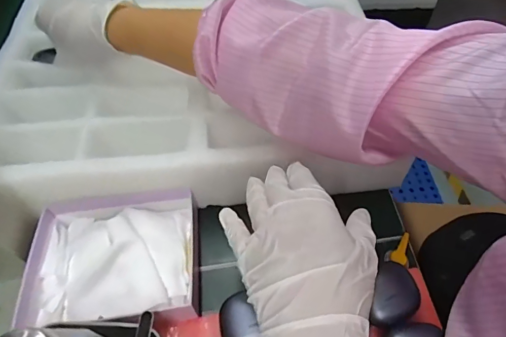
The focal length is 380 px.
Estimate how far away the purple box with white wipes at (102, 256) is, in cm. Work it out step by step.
Edges: (27, 259), (197, 259)
Physical span ~ 15.3 cm
Apparent span = 197 - 27 = 170 px
Distance from the camera = focal length * physical span / apparent span = 380 * 15.3 / 170 = 34.2 cm
